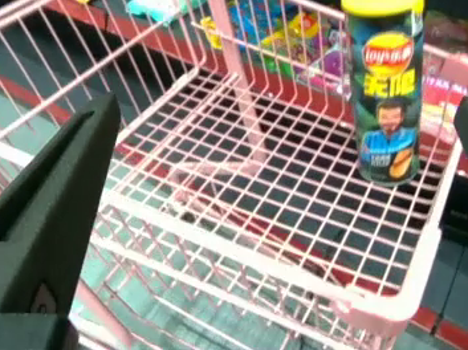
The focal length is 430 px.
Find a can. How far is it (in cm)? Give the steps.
Pixel: (385, 82)
Edges: (350, 82), (420, 82)
Size in pixels = 420 - 350 = 70 px
True size ≈ 6.2 cm
Depth = focal length × true size / size in pixels = 430 × 6.2 / 70 = 38.1 cm
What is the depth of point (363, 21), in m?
0.350
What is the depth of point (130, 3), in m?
0.922
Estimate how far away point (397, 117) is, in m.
0.402
